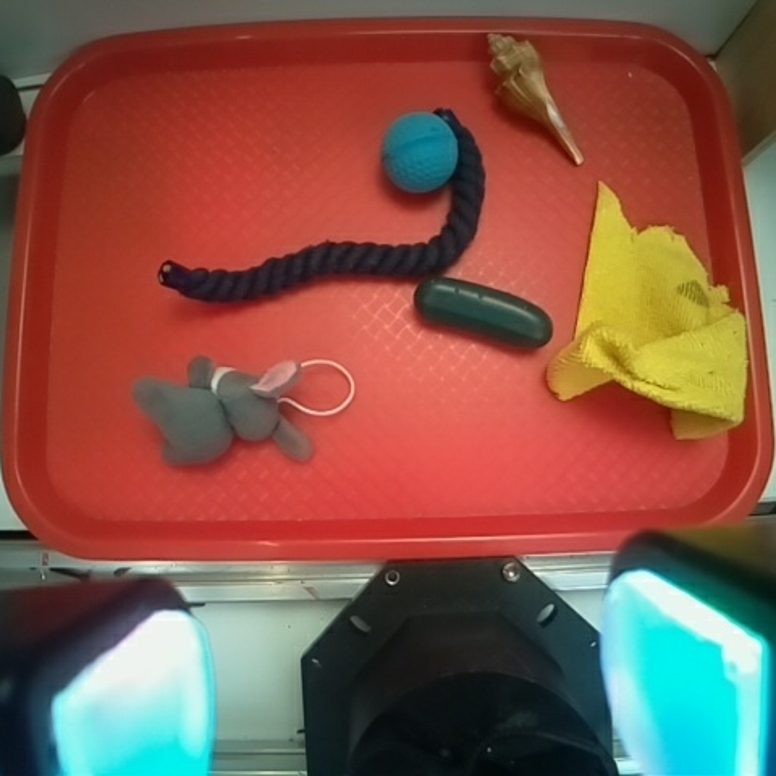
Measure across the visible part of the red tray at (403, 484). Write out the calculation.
True size ≈ 40.5 cm
Edge pixels: (11, 296), (756, 285)
Size in the image = √((756 - 11)² + (296 - 285)²) = 745 px
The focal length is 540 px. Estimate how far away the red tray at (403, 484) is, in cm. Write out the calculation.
Distance = focal length × true size / size in the image = 540 × 40.5 / 745 = 29.4 cm
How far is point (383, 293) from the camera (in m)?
0.29
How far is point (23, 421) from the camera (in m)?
0.27
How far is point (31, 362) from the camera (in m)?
0.28
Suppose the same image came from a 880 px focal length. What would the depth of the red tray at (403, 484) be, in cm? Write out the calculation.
Distance = focal length × true size / size in the image = 880 × 40.5 / 745 = 47.8 cm
